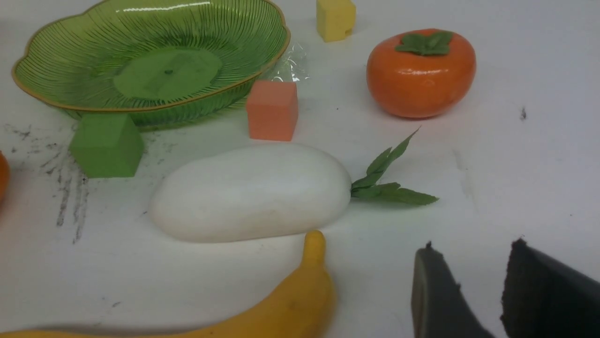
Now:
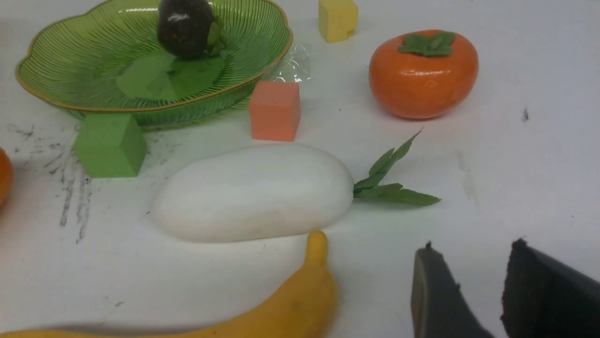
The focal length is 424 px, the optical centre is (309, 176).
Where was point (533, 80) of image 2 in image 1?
[531, 79]
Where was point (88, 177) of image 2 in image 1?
[85, 177]
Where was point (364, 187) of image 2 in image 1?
[362, 186]
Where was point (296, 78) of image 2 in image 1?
[294, 77]
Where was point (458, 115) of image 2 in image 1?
[456, 114]
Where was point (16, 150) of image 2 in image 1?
[13, 150]
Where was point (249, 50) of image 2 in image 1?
[246, 50]
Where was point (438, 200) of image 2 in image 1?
[436, 199]
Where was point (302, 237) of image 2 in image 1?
[299, 237]
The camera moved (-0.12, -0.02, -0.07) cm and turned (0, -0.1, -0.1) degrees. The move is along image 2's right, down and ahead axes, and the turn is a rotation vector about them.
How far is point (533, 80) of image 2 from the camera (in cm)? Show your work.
Match in image 1: (531, 79)
Lens distortion: small
Without the rotation = (531, 79) rotated by (0, 0.1, 0.1) degrees = (532, 79)
Disparity in x = 532 - 533 = -1 px, too small to triangulate
Depth ~ 41.2 cm
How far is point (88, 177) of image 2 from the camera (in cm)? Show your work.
Match in image 1: (85, 177)
Lens distortion: small
Without the rotation = (85, 177) rotated by (0, 0.1, 0.1) degrees = (86, 177)
Disparity in x = 86 - 88 = -2 px, too small to triangulate
Depth ~ 33.0 cm
